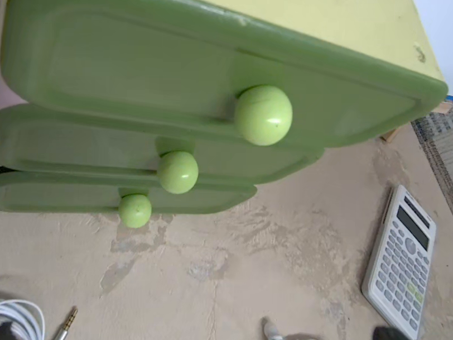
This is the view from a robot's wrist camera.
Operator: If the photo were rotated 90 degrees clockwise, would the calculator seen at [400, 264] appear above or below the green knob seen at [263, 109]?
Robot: below
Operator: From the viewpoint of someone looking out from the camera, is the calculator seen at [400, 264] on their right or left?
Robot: right
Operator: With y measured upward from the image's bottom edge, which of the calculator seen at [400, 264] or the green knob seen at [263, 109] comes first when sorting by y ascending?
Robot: the calculator
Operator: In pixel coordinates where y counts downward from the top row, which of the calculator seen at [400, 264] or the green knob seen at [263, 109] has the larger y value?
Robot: the calculator
